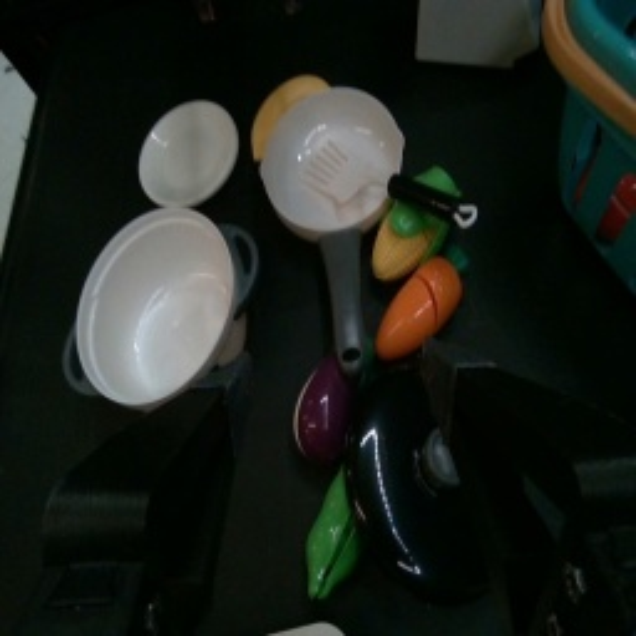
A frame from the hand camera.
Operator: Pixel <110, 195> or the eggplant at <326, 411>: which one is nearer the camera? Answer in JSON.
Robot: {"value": "eggplant at <326, 411>"}
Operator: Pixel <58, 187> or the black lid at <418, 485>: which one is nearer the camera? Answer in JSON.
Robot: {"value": "black lid at <418, 485>"}
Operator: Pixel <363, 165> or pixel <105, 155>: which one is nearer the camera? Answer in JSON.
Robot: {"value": "pixel <363, 165>"}
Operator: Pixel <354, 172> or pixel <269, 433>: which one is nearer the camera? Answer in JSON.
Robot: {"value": "pixel <269, 433>"}
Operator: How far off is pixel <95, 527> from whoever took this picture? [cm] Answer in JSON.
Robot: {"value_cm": 6.9}
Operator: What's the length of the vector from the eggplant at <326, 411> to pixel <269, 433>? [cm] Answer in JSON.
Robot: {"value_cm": 5.5}
